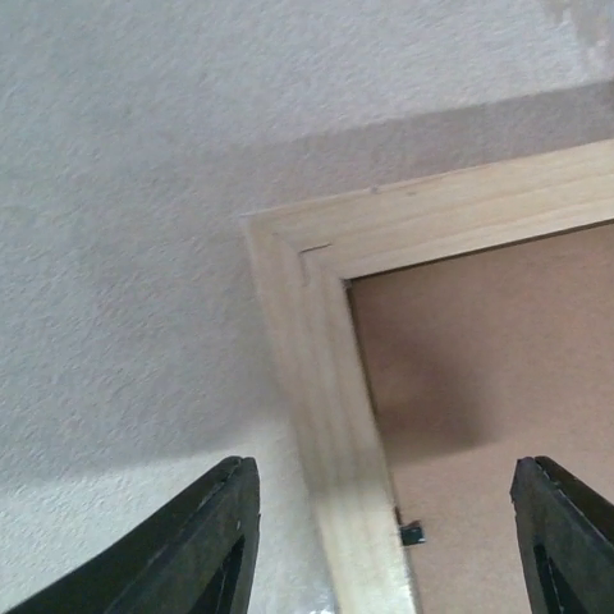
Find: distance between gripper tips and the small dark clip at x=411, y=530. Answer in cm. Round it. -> 2 cm
